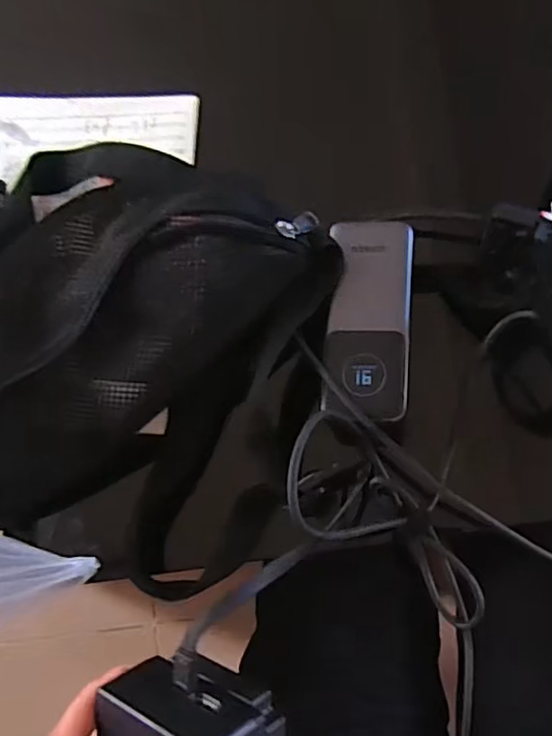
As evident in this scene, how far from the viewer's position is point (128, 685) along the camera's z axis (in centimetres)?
26.6

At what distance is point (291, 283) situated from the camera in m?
0.394

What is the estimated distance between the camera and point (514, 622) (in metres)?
0.382

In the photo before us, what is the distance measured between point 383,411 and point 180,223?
16.1cm

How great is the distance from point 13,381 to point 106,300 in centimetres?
7.5

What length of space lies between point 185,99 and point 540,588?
1.497 feet

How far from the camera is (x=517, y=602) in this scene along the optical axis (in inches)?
15.16

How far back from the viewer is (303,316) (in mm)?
389

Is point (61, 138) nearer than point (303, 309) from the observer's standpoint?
No

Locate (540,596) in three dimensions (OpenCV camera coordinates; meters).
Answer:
(0.186, 0.161, 0.380)

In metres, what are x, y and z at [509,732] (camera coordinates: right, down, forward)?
(0.159, 0.249, 0.356)

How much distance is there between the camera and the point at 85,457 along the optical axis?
0.414 meters

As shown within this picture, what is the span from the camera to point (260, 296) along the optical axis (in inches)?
15.56

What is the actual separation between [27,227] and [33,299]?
78 mm

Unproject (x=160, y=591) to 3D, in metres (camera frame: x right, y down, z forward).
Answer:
(-0.076, 0.153, 0.394)

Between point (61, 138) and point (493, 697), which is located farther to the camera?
point (61, 138)

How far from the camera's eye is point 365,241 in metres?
0.402

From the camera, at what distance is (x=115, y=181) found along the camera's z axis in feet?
1.541

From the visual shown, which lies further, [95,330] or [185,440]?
[185,440]

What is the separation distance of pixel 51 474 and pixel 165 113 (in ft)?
0.957
